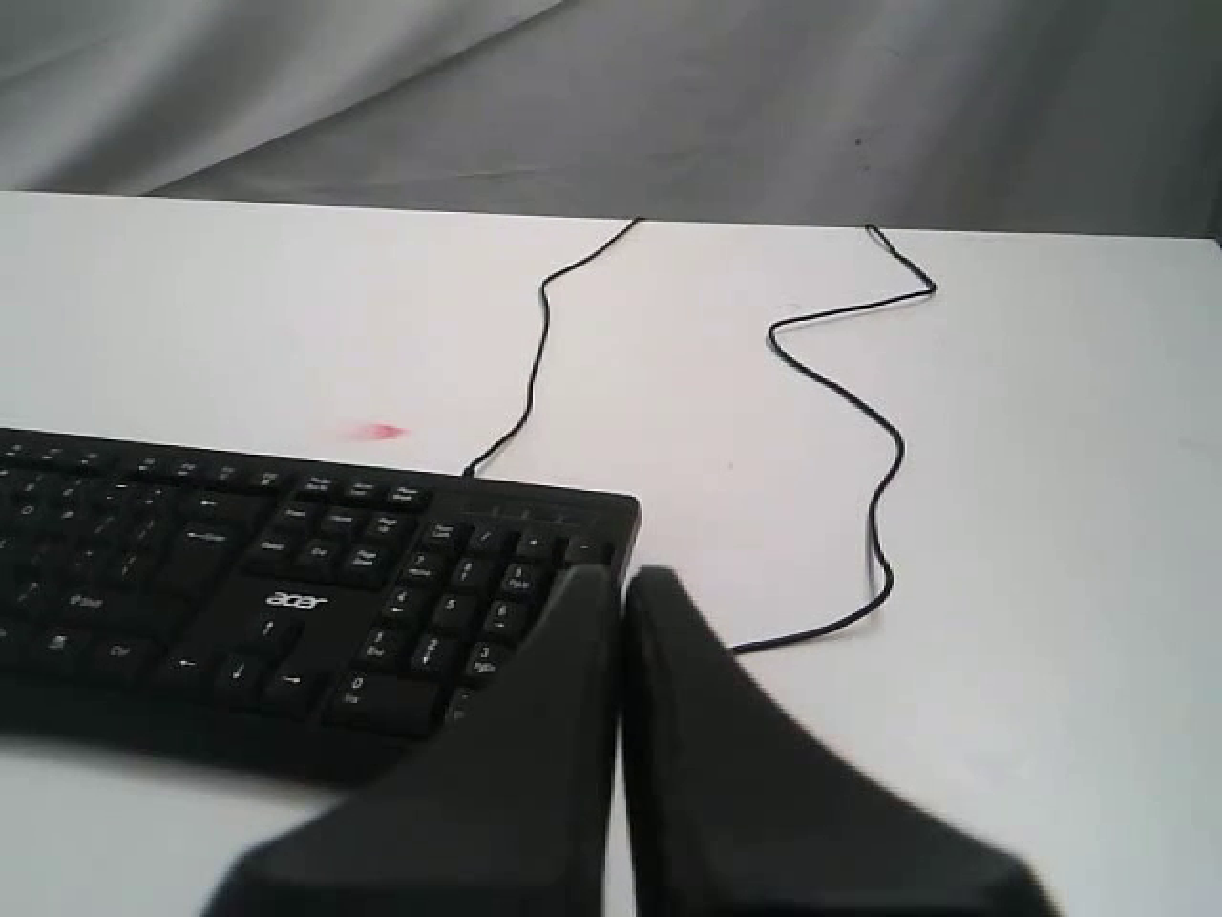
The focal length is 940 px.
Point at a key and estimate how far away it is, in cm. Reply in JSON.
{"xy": [371, 702], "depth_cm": 29.5}
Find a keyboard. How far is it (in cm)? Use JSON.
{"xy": [252, 612], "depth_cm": 32.6}
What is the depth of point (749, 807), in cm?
6.3
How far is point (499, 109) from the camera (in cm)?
119.4
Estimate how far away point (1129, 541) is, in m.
0.389
